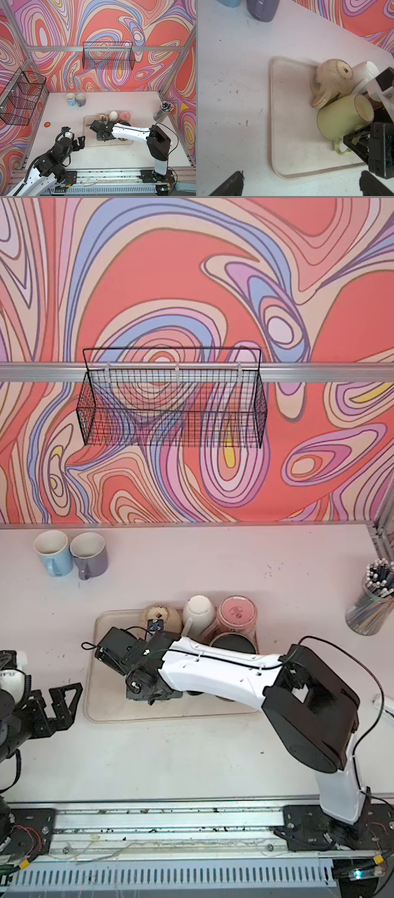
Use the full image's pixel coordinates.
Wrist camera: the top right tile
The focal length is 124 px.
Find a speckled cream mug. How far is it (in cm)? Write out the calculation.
Pixel: (330, 80)
Edge pixels: (311, 90), (352, 70)
Apparent size = √((352 - 311)² + (90 - 70)²) = 46 px
True size ≈ 10.7 cm
Depth = focal length · true size / apparent size = 124 · 10.7 / 46 = 28.8 cm
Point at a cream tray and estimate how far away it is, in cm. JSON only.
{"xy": [289, 114], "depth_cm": 28.1}
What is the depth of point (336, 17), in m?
0.583
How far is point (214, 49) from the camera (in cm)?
26.1
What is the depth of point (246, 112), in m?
0.243
